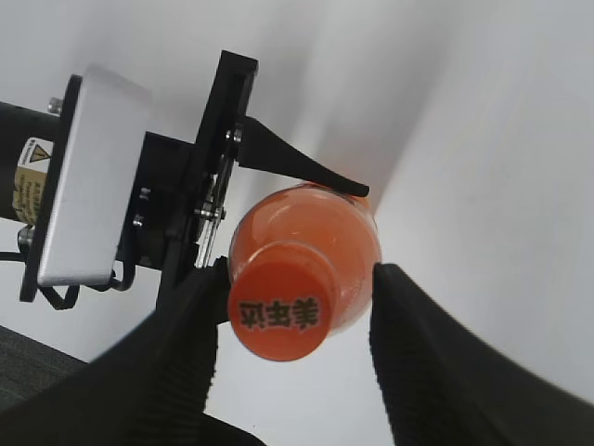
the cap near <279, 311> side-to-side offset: Left: 0.4 centimeters
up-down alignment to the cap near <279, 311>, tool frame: Down: 0.4 centimeters
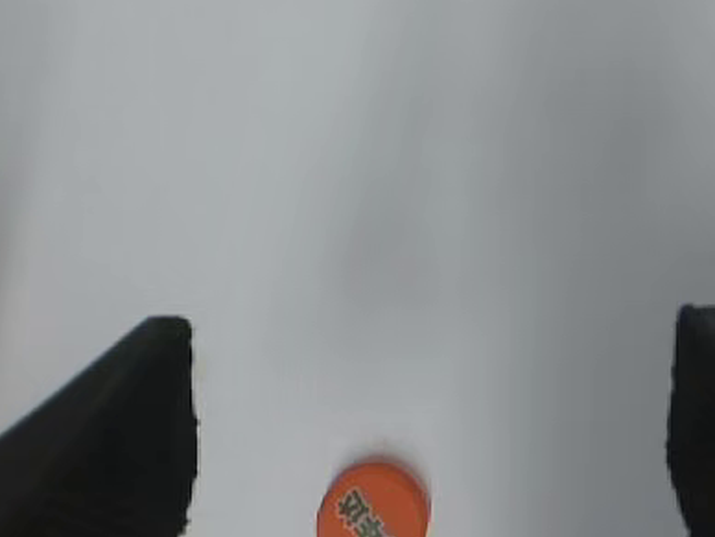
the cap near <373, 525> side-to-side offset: Left: 1.6 centimeters
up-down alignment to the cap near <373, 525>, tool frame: Down: 10.7 centimeters
